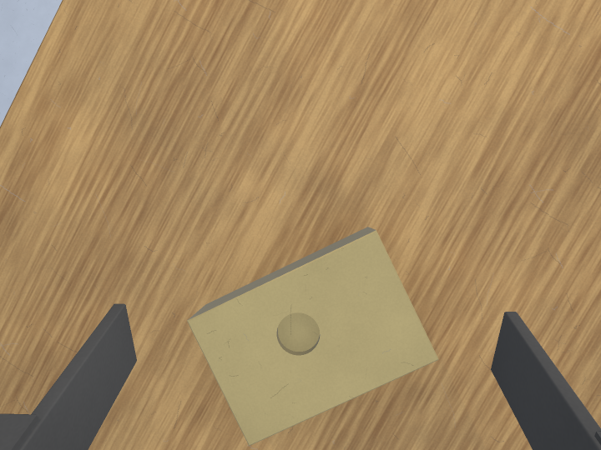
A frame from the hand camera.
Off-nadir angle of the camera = 3 degrees
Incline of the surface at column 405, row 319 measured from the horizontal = 0 degrees
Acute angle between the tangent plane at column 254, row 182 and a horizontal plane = 0 degrees
